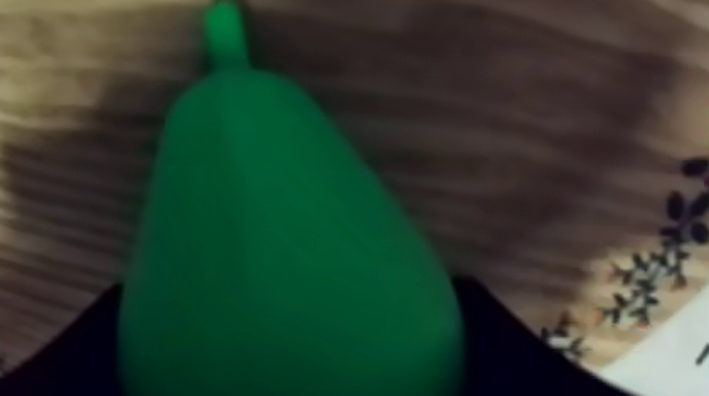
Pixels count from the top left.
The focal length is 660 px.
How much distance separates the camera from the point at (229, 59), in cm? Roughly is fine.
Close to 11 cm.
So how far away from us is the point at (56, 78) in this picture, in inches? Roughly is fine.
Estimated at 5 in.
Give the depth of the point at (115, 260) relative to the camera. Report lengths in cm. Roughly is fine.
It's about 14 cm away.
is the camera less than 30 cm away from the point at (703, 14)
yes
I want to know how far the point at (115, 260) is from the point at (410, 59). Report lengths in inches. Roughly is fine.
They're about 3 in apart.
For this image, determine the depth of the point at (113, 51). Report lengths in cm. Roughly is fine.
The camera is 12 cm from the point at (113, 51).
